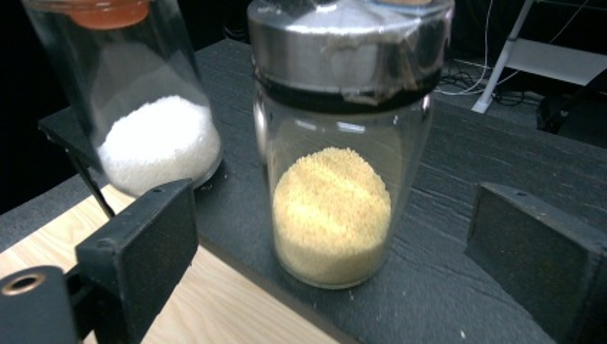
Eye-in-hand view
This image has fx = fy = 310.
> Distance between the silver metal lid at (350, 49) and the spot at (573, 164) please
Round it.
about 0.21 m
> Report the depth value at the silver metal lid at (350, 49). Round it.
about 0.07 m
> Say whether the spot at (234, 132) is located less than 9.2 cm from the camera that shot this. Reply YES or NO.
NO
